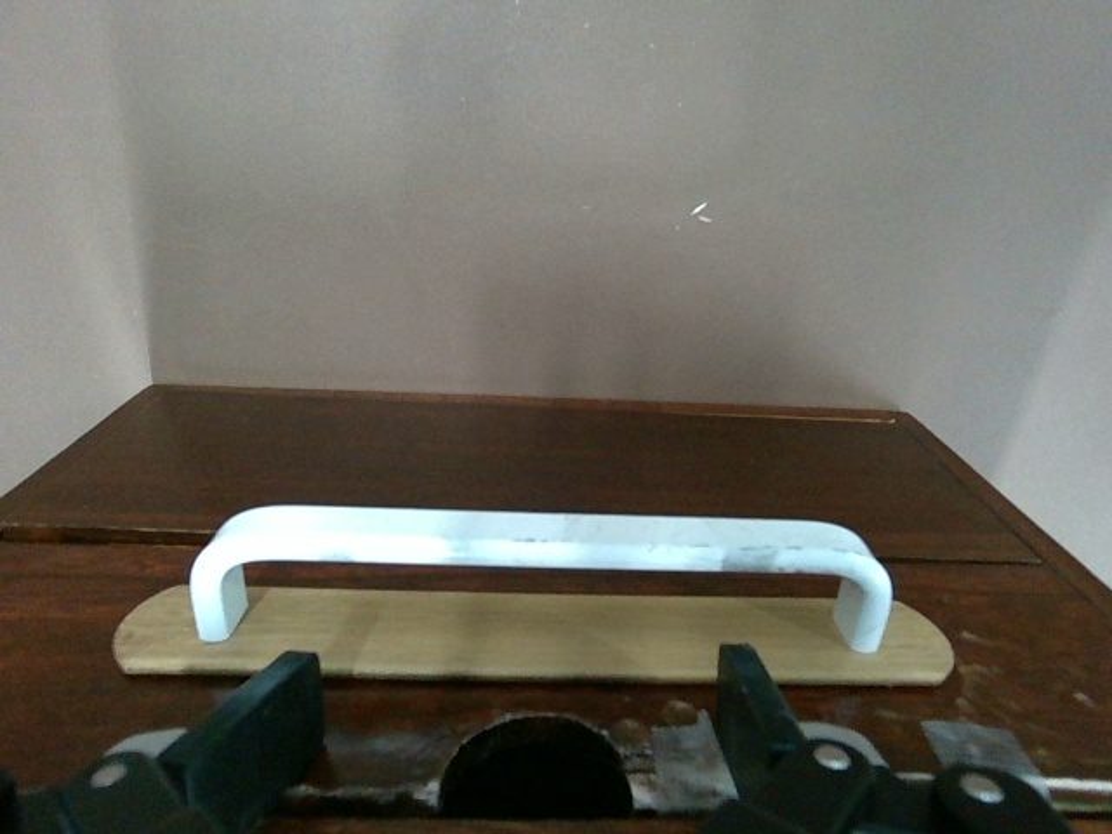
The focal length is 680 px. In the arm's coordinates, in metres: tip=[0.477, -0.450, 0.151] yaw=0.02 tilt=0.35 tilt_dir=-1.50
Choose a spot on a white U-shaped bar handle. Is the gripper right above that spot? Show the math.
White U-shaped bar handle: at (264, 534)
Where the gripper would land: (519, 679)
Offset right in the picture ≈ -0.055 m
Offset up in the picture ≈ 0.042 m
Picture right, in the arm's axes = (cos(yaw), sin(yaw)) = (cos(0.02), sin(0.02)) = (1.000, 0.020)
Picture up, in the arm's axes = (-sin(yaw), cos(yaw)) = (-0.020, 1.000)
Move = offset right · picture right + offset up · picture up = -0.055 · (1.000, 0.020) + 0.042 · (-0.020, 1.000) = (-0.056, 0.041) m
Target = tip + move = (0.477, -0.450) + (-0.056, 0.041) = (0.421, -0.409) m
Length of the move = √((-0.056)² + 0.041²) = 0.069 m
Lined up (within 0.02 m)? 0.069 ≥ 0.02, so no
